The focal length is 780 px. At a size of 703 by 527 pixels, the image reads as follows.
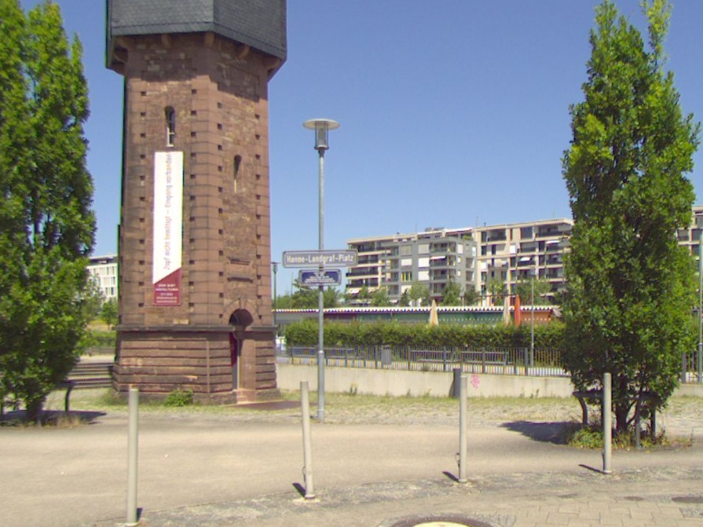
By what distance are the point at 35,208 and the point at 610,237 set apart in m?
8.24

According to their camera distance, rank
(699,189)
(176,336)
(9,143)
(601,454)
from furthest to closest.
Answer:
(176,336)
(9,143)
(699,189)
(601,454)

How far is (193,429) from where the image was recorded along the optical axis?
437 inches

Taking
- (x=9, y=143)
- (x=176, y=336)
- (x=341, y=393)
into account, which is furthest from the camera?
(x=341, y=393)

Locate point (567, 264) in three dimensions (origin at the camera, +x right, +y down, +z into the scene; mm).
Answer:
(2668, 9, 9539)

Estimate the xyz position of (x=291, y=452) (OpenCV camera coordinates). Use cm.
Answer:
(-66, 202, 855)

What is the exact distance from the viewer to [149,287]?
26.9m

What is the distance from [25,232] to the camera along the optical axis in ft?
38.5

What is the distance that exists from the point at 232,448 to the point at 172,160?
64.1 feet

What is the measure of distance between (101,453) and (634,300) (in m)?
6.43

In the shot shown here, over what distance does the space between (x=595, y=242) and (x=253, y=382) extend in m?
19.9

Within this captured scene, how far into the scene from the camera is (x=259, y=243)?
93.7 feet

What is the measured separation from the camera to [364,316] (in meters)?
58.8

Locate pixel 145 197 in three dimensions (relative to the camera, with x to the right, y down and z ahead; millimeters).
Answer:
(-7015, -2130, 27346)

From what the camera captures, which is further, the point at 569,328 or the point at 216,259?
the point at 216,259

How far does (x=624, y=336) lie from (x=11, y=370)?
8.69 meters

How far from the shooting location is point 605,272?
1000cm

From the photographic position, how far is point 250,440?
9.81 meters

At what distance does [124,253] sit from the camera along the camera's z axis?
27.1 metres

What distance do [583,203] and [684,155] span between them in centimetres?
137

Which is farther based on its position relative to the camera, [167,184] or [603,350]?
[167,184]

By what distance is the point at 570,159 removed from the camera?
1004cm

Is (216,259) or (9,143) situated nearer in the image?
(9,143)
